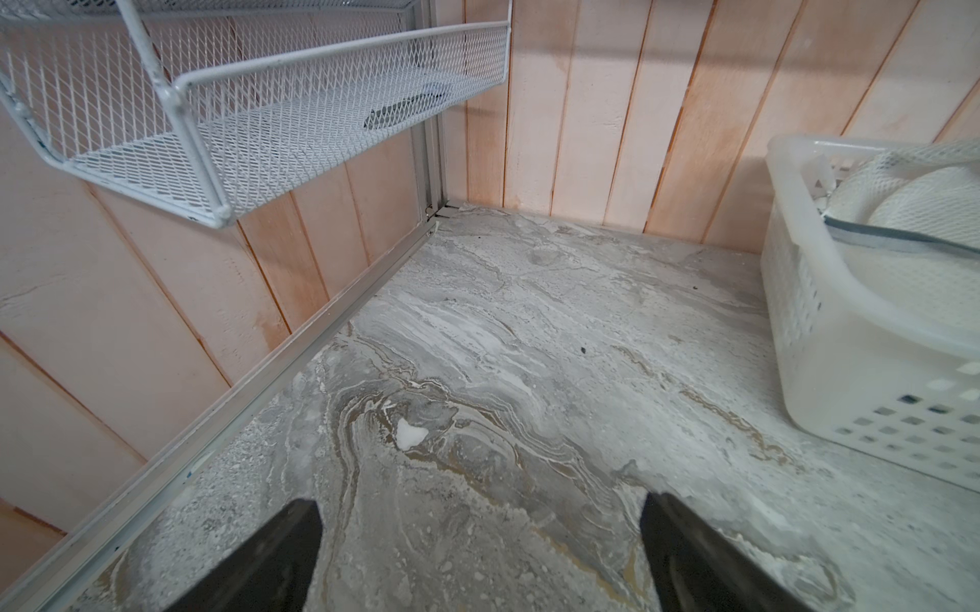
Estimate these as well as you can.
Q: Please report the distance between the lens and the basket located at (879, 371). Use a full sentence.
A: Seen from the camera, the basket located at (879, 371) lies at a depth of 16.0 centimetres.
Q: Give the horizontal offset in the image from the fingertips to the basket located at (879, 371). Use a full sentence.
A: The horizontal offset in the image from the tool tip to the basket located at (879, 371) is 18.7 centimetres to the right.
